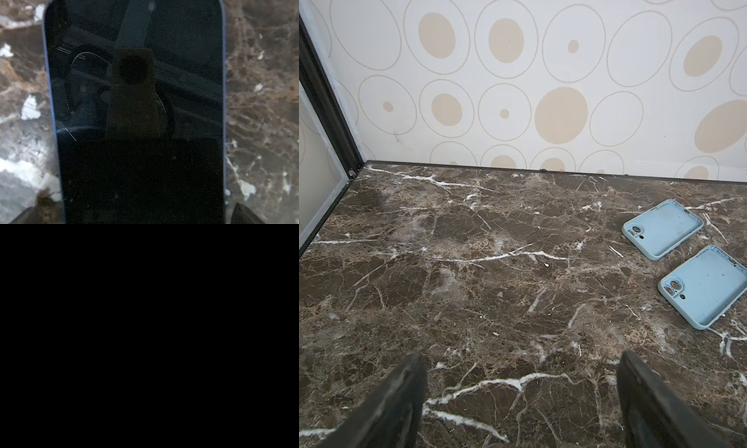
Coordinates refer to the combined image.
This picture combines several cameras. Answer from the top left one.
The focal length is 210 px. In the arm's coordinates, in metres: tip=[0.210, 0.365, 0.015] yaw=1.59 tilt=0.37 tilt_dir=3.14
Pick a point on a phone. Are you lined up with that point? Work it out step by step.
Phone: at (135, 107)
Where the gripper would land: (134, 213)
Gap right in the picture ≈ 0.001 m
Gap up in the picture ≈ 0.047 m
Picture right, in the arm's axes = (cos(yaw), sin(yaw)) = (cos(1.59), sin(1.59)) = (-0.019, 1.000)
Picture up, in the arm's axes = (-sin(yaw), cos(yaw)) = (-1.000, -0.019)
Move = gap right × picture right + gap up × picture up = 0.001 × (-0.019, 1.000) + 0.047 × (-1.000, -0.019) = (-0.047, 0.000) m
Goal = tip + move = (0.210, 0.365) + (-0.047, 0.000) = (0.163, 0.365) m
Length of the move = √((-0.047)² + 0.000²) = 0.047 m
Lined up (within 0.02 m)? 0.047 ≥ 0.02, so no
